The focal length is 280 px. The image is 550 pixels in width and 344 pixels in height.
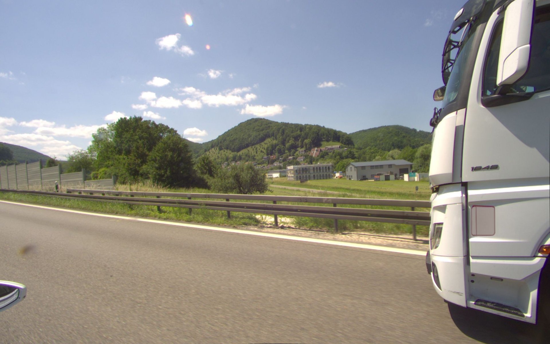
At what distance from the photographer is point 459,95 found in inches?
178

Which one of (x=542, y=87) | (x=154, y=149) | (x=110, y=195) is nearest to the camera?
(x=542, y=87)

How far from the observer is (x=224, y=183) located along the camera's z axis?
1873 inches

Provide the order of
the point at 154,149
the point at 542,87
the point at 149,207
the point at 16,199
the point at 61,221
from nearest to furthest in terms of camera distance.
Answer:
the point at 542,87 < the point at 61,221 < the point at 149,207 < the point at 16,199 < the point at 154,149

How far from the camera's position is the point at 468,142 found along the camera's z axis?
8.89 ft

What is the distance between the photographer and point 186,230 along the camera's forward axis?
8.47 metres

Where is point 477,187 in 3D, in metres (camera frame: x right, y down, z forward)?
(2.10, 0.10, 2.92)

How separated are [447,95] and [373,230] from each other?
4505 millimetres

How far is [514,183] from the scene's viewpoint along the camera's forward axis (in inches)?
99.1

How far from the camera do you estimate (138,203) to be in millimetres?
12378

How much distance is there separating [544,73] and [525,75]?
138mm

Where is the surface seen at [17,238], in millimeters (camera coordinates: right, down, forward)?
(-6600, 1522, 7213)

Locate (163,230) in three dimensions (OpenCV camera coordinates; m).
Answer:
(-3.31, 1.51, 8.29)

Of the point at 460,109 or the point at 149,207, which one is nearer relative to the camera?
the point at 460,109

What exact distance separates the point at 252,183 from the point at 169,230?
40.3 meters

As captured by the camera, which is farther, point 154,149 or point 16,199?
point 154,149

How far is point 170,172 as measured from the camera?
173ft

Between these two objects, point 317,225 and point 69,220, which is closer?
point 317,225

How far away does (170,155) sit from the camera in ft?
166

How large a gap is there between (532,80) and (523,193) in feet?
2.99

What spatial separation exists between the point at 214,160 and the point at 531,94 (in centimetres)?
7571

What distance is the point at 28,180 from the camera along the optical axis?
2692cm

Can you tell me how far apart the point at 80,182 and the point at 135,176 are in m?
37.5
